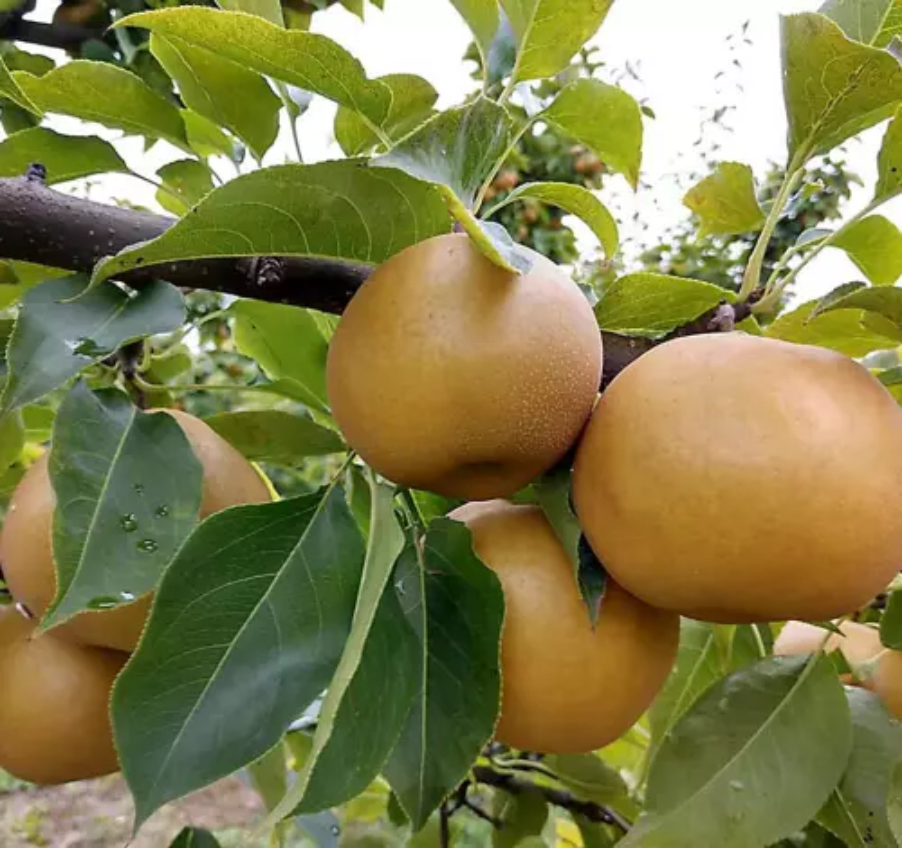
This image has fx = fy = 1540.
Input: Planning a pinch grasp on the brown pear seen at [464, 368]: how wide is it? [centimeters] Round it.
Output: about 8cm
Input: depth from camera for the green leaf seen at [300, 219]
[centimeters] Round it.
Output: about 46cm
